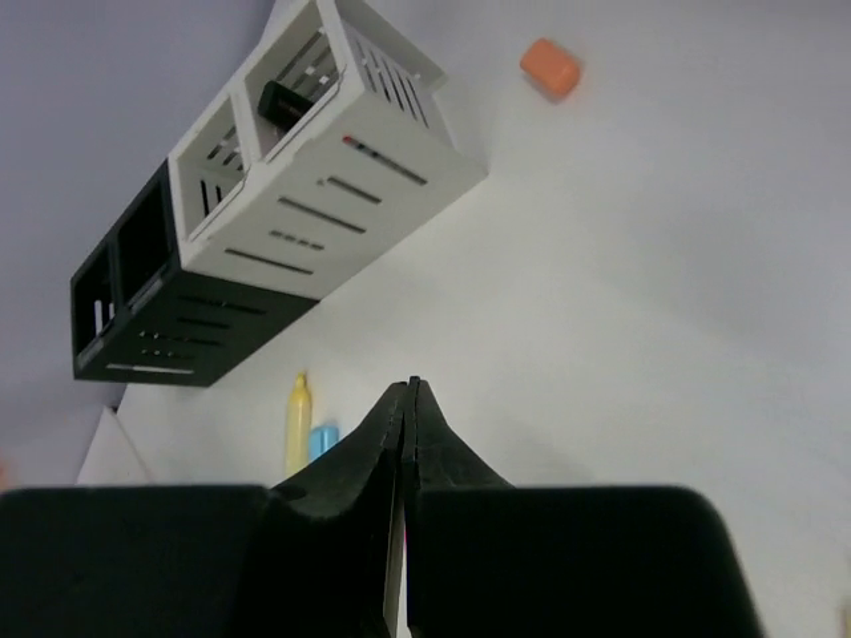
Between the yellow stick at 299,425 and the white container at 334,174, the end effector is closest to the white container.
Only counting the approach direction, the black container at 161,313 is forward of the fingertip plane by 185mm.
For the fingers to line up with the black container at 161,313, the hand should shift 200mm left.
